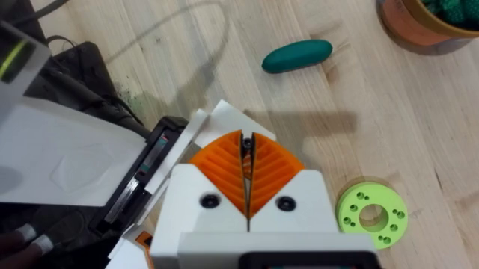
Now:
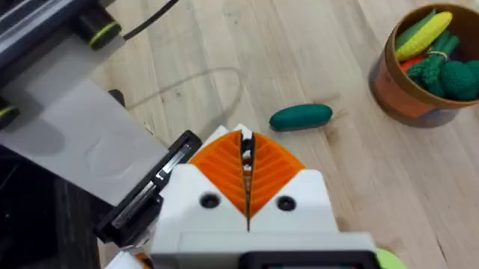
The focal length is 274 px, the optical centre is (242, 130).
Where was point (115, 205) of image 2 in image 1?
[102, 205]
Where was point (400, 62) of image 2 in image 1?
out of view
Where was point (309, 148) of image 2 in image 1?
[307, 89]
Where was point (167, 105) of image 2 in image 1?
[148, 54]
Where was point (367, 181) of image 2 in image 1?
[368, 119]
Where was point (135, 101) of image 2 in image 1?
[113, 53]
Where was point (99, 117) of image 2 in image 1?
[52, 139]
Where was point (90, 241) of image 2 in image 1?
hidden
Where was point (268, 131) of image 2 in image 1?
[261, 75]
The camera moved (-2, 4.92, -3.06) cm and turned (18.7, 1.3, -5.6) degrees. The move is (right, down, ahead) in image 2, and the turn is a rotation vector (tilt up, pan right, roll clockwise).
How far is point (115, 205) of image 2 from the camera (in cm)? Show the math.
In image 1: (102, 205)
Lens distortion: small
Without the rotation = (102, 205) rotated by (-18.7, -1.3, 5.6) degrees = (59, 298)
Parallax in y = 298 − 205 = 93 px
Pixels from centre = 298 − 130 = 168 px
Depth = (focal length × move down − pixels from centre × move ahead) / parallax = (274 × 4.92 − 168 × (-3.06)) / 93 = (1348.08 − (-514.08)) / 93 = 1862.16 / 93 = 20.0 cm
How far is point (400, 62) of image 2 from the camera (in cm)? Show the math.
In image 1: out of view, so can't triangulate
Depth ≈ 39.2 cm
